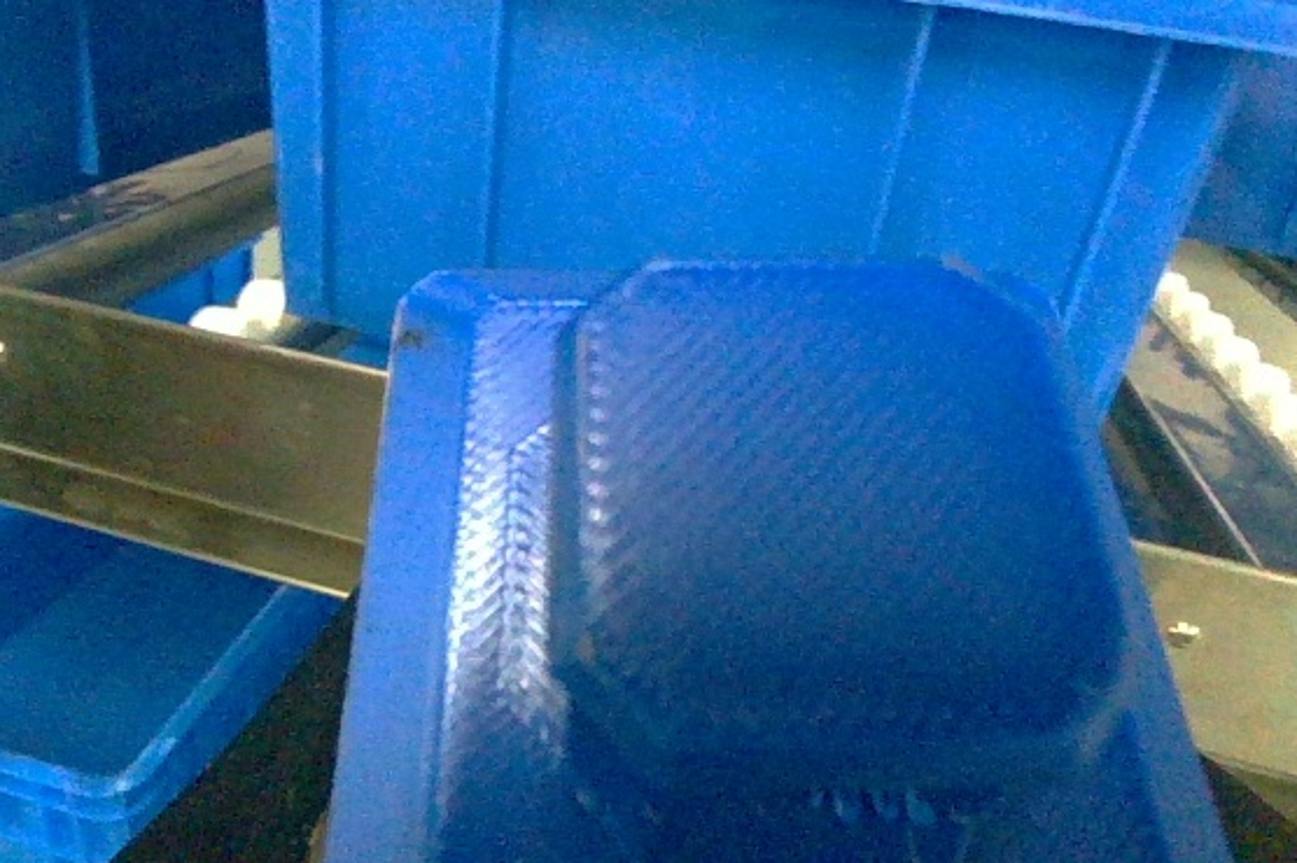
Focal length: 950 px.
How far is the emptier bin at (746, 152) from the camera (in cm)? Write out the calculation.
True span ≈ 31.0 cm
Edges: (275, 94), (1185, 207)
Apparent span = sqrt((1185 - 275)^2 + (207 - 94)^2) = 917 px
Depth = focal length * true span / apparent span = 950 * 31.0 / 917 = 32.1 cm
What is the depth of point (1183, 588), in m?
0.268
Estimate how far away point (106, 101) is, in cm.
47.4
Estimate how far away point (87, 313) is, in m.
0.334
